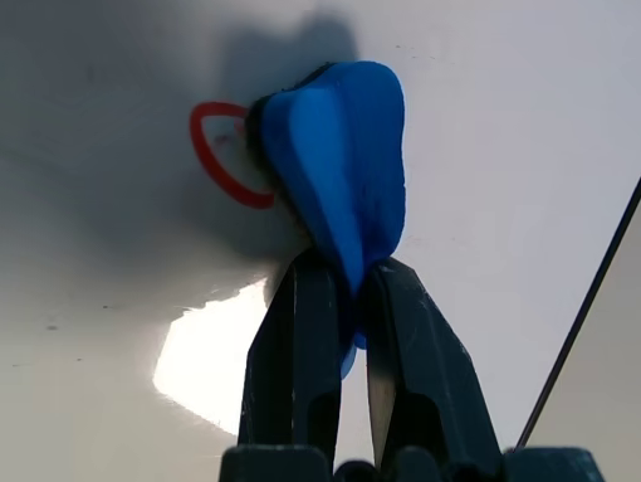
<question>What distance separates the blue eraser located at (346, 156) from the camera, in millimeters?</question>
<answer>Approximately 107 mm</answer>
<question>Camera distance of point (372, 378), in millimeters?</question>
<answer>Approximately 104 mm</answer>
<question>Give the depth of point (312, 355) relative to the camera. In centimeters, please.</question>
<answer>Approximately 8.8 cm</answer>
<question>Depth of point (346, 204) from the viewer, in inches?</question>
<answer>Approximately 4.3 in</answer>
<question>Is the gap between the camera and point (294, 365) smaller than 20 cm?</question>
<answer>Yes</answer>
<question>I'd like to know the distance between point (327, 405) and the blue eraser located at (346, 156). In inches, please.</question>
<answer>Approximately 2.1 in</answer>
